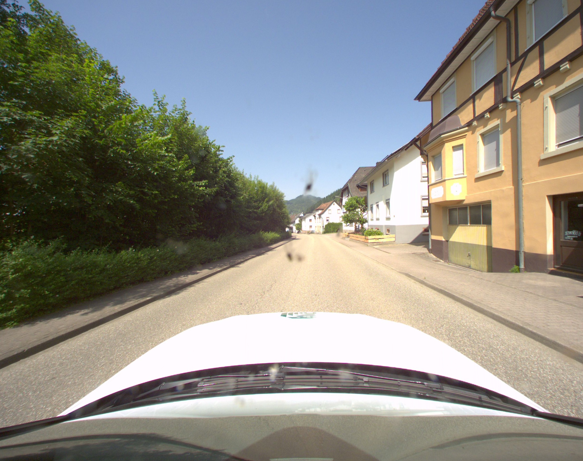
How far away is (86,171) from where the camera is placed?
6462 mm

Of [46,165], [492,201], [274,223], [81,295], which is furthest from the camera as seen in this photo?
[274,223]

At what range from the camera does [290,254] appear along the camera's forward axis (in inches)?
597

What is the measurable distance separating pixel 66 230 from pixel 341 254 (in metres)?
12.8

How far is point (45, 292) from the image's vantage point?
4.44 meters

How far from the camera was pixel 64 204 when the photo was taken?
5.95 metres

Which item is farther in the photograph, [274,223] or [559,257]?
[274,223]

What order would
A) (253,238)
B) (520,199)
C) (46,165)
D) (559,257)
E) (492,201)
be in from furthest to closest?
(253,238) → (492,201) → (520,199) → (559,257) → (46,165)

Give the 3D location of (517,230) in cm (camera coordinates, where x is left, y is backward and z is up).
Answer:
(-737, -725, -5)

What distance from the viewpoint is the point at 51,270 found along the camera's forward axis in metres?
4.42

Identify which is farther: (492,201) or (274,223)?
(274,223)

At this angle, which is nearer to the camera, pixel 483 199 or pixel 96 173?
pixel 96 173

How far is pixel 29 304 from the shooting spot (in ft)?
13.7

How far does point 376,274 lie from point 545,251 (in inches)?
188

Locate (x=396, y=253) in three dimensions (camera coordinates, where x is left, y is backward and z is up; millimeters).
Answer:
(-6150, -13319, -1448)

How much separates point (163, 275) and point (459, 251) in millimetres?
13087

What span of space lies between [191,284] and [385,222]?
62.8 feet

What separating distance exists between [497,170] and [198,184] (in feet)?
41.7

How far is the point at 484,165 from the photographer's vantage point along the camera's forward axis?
8802 millimetres

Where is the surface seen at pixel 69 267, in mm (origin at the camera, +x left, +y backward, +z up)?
(5209, -5028, -865)

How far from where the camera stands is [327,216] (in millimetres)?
78671

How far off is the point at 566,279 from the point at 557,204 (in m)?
2.20

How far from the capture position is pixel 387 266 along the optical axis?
360 inches
